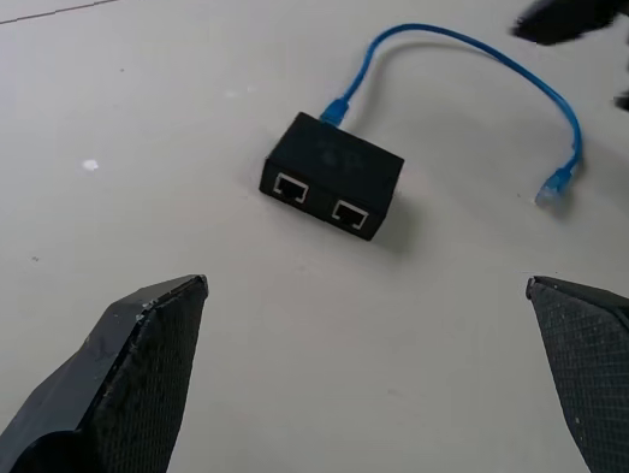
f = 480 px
### How far is the spot at 423,66 located from the spot at 339,81? Report lengths in centimetres. Number only.
7.4

### how far apart the spot at 360,66 and the spot at 615,437
Report lengths in centimetres. Number only.
25.9

### Could you estimate how far the spot at 156,462 is from the camera? Report lengths in centimetres. Number only.
7.2

### how far between the spot at 156,462 and the spot at 482,216
Report lengths in centimetres. Number only.
20.4

### How far back from the lens is the spot at 615,437? Report lengths in centimetres. Number only.
6.9

### Camera distance of the spot at 482,216? Report lengths in centimetres. Number only.
23.8

### Do you think the spot at 360,66 or the spot at 391,166 is closer to the camera?
spot at 391,166

